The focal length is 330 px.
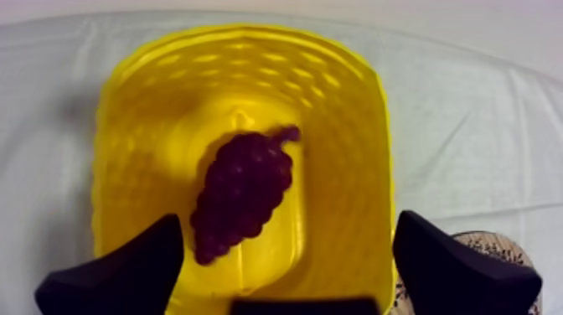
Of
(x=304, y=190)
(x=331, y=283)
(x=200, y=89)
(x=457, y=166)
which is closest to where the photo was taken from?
(x=331, y=283)

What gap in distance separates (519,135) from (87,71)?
21.27 inches

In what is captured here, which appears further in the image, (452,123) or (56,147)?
(452,123)

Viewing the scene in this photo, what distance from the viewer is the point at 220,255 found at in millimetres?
267

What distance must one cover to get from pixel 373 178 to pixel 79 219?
0.273 m

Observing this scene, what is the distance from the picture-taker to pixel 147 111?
24.0 centimetres

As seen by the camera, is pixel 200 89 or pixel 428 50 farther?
pixel 428 50

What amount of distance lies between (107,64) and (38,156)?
123 mm

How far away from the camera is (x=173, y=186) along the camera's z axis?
0.285 m

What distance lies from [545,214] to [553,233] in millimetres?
39

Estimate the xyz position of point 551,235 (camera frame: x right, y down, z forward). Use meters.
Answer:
(0.402, 0.113, 0.346)

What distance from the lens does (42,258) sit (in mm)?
259

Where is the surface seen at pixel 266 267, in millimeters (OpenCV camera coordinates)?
(-14, 100, 289)

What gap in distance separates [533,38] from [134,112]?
0.581 metres

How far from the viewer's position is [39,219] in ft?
0.868

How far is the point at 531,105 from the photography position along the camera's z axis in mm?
368

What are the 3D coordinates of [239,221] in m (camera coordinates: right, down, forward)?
(-0.033, 0.049, 0.252)

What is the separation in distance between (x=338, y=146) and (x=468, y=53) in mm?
259

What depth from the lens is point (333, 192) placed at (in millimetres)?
266

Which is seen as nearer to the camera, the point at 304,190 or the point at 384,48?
the point at 304,190

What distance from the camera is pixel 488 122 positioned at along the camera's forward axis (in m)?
0.350

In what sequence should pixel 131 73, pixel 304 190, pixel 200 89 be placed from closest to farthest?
1. pixel 131 73
2. pixel 200 89
3. pixel 304 190

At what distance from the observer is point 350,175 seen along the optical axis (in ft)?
0.806
